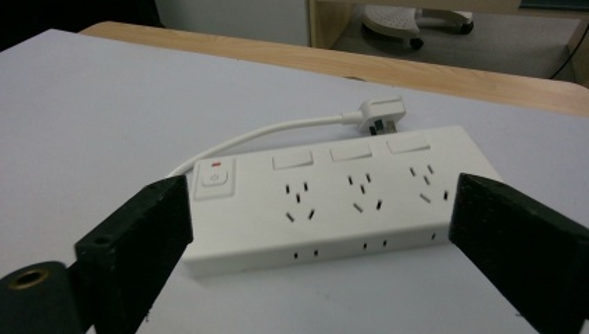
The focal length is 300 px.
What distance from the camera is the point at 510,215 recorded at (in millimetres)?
75

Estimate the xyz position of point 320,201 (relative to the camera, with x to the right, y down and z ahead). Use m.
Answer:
(0.017, 0.023, 0.199)

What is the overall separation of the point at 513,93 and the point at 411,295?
281 mm

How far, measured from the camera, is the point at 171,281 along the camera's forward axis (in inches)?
7.75

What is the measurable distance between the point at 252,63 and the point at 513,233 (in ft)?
1.190

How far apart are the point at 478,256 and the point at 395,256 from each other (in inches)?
4.45

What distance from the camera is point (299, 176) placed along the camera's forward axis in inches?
8.47

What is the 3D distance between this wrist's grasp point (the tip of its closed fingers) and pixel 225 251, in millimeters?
96

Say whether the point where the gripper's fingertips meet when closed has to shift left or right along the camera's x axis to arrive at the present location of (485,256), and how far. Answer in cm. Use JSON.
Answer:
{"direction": "right", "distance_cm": 4.5}

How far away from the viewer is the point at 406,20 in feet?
5.432

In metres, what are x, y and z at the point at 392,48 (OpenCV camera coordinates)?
(0.546, -0.657, 1.668)

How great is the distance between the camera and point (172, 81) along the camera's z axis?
1.227ft

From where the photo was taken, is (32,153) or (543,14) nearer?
(32,153)

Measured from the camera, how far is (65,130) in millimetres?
327

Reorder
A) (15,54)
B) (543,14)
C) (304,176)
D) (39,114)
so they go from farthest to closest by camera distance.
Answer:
1. (543,14)
2. (15,54)
3. (39,114)
4. (304,176)

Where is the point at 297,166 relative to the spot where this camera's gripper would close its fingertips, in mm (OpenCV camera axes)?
(-6, -7, 109)

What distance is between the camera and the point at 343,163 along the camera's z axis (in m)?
0.219

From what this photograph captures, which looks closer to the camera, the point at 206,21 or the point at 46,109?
the point at 46,109

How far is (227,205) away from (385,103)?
151 millimetres

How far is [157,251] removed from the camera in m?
0.075

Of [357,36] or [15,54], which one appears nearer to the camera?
[15,54]

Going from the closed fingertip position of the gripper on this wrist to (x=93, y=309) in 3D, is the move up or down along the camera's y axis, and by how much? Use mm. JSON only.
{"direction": "down", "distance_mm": 22}

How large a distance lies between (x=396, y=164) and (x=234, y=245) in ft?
0.406

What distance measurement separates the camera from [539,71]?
4.601 feet

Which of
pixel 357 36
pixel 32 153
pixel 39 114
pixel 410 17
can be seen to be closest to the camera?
pixel 32 153

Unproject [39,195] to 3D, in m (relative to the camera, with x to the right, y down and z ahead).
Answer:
(-0.225, 0.025, 0.264)

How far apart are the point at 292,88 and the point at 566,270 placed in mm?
303
